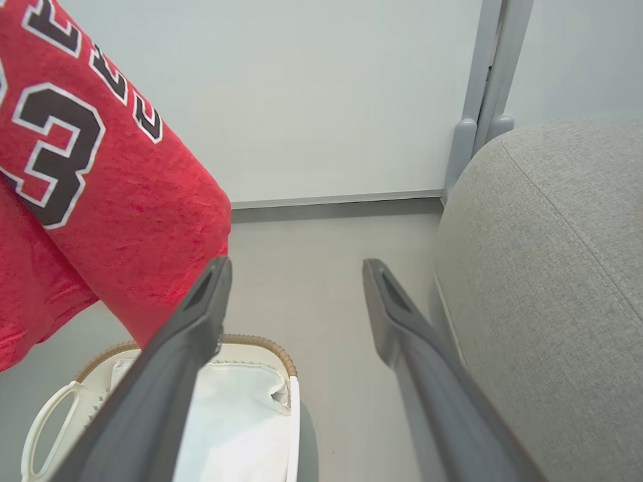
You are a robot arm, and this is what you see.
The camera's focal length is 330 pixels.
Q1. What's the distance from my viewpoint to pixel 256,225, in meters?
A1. around 0.839 meters

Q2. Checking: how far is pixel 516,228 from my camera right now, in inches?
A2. around 12.9 inches

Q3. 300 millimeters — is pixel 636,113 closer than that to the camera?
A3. nope

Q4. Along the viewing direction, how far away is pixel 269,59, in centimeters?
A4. around 58.4 centimeters

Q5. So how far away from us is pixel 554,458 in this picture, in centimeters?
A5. around 24.5 centimeters

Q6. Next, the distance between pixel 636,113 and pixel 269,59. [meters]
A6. around 0.515 meters

